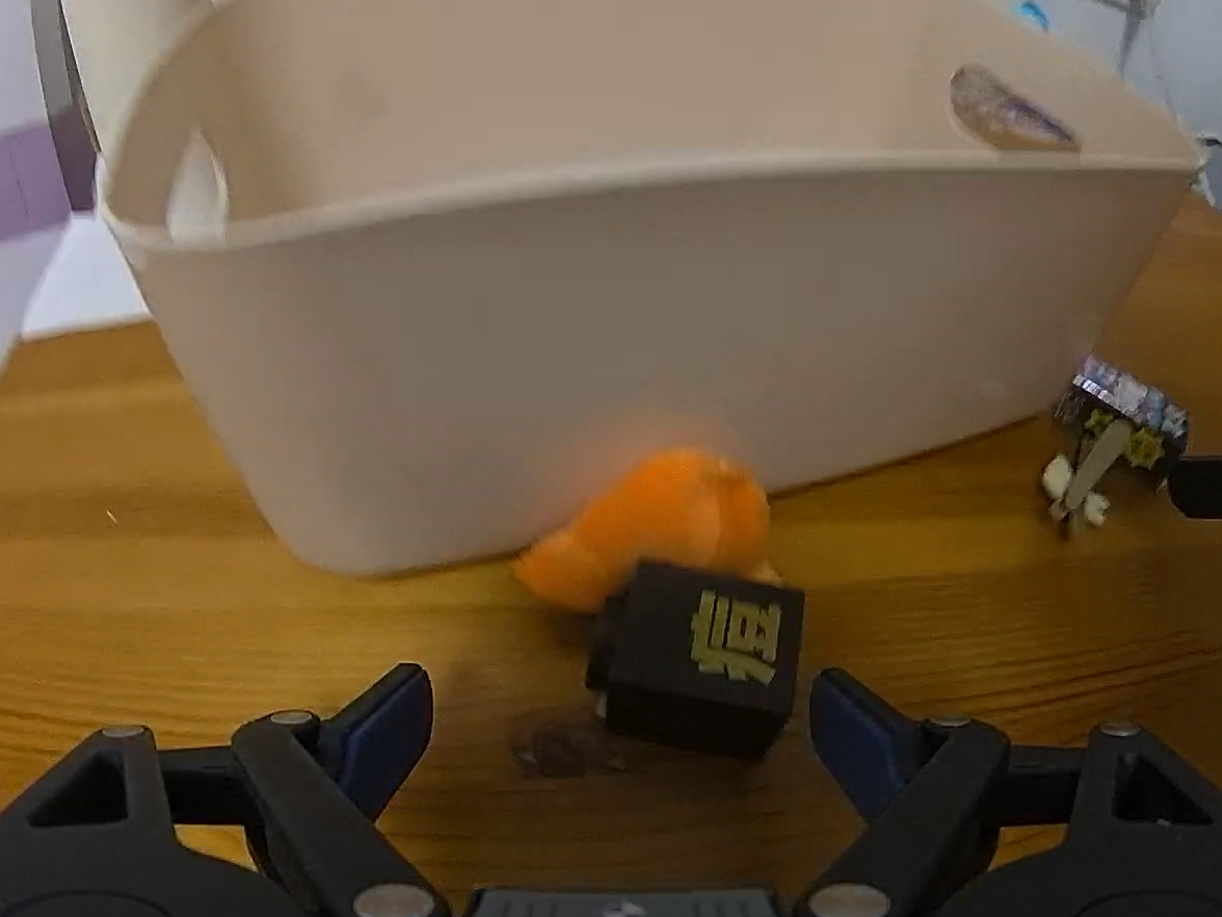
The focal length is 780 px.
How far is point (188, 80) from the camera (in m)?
0.182
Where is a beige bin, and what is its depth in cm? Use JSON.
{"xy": [469, 230], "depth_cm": 11.3}
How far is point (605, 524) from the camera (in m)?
0.176
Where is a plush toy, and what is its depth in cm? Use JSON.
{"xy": [688, 506], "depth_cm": 17.3}
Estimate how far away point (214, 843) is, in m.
0.149
